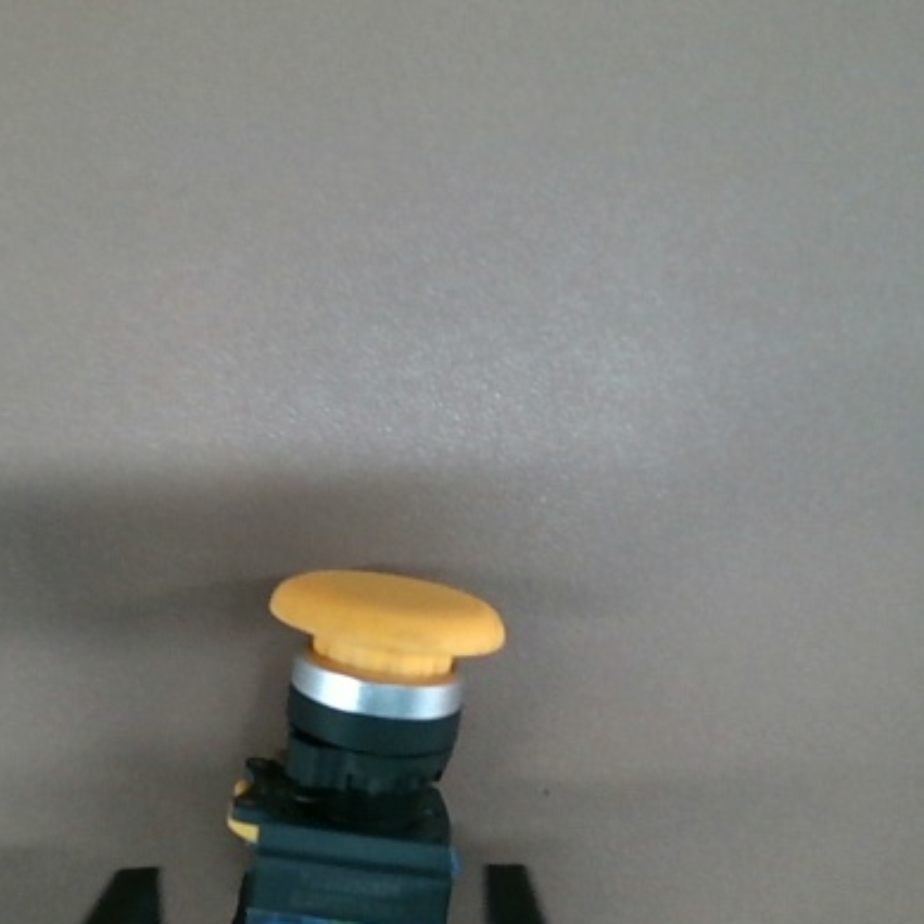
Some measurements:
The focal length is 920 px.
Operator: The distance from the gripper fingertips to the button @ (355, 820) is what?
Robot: The gap is 19 mm.
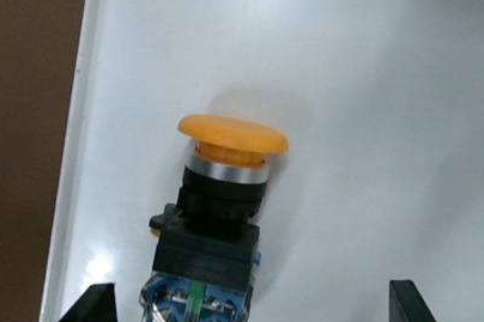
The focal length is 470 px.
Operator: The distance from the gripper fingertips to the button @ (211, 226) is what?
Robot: The gap is 27 mm.
